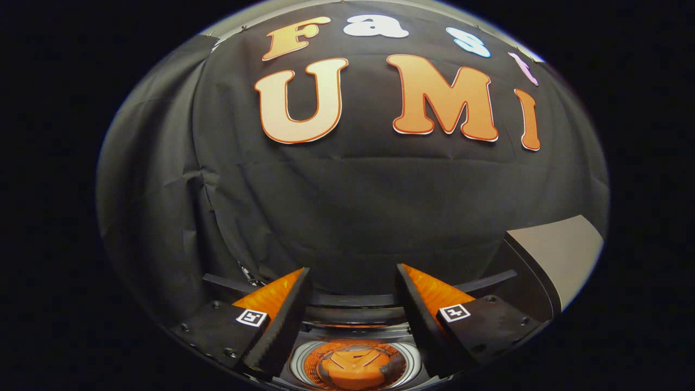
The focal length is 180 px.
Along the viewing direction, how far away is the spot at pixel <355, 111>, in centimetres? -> 44.8cm
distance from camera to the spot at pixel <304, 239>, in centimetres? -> 64.0cm
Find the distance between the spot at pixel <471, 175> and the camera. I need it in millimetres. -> 480mm
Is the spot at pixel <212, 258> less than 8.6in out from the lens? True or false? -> false
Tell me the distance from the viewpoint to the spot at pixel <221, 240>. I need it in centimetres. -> 54.8cm
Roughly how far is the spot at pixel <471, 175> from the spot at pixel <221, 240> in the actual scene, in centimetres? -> 98.6cm
